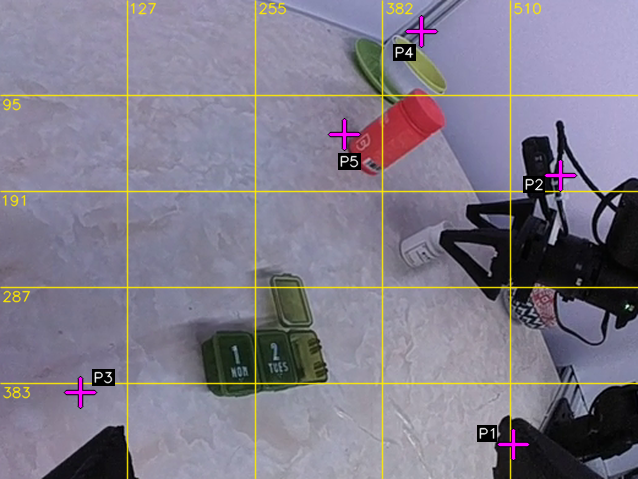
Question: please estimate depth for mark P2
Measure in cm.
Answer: 34.2 cm.

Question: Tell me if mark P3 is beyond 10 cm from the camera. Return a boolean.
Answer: True

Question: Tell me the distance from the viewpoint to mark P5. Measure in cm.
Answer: 51.0 cm.

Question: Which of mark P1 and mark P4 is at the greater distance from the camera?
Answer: Mark P4.

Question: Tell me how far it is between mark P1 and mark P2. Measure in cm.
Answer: 32.3 cm.

